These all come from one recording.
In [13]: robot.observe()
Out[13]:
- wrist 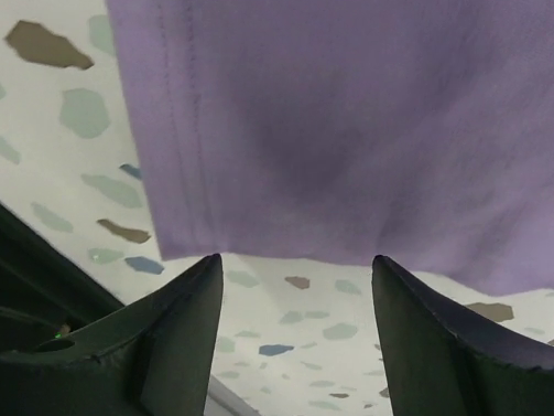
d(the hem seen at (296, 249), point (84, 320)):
0.11 m
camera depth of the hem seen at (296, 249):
0.16 m
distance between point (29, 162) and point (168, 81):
0.06 m
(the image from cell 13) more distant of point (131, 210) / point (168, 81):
point (131, 210)
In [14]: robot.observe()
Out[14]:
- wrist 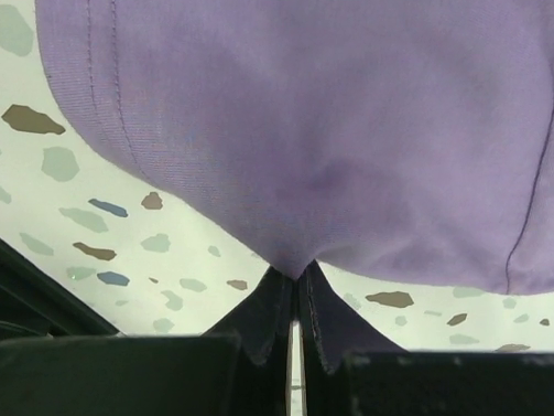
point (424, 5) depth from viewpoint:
0.12 m
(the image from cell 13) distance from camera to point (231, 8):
0.10 m
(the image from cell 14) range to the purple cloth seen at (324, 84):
0.14 m
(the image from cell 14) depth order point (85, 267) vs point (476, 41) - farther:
point (85, 267)
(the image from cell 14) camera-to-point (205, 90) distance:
0.14 m
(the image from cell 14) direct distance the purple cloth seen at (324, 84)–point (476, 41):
0.05 m
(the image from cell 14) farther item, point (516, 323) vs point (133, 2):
point (516, 323)
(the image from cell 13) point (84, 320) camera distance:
0.20 m
